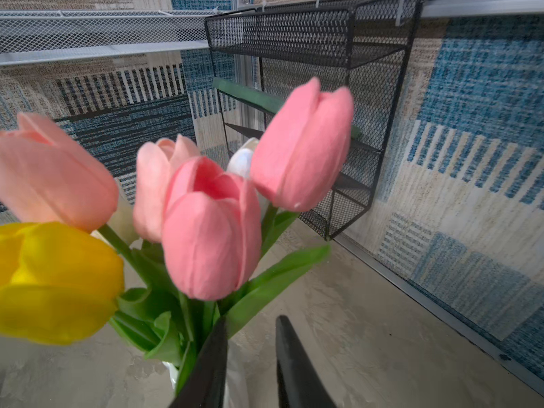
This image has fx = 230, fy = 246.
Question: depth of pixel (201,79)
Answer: About 0.555 metres

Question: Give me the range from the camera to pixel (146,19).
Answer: About 0.410 metres

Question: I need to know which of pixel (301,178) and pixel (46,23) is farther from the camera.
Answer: Pixel (46,23)

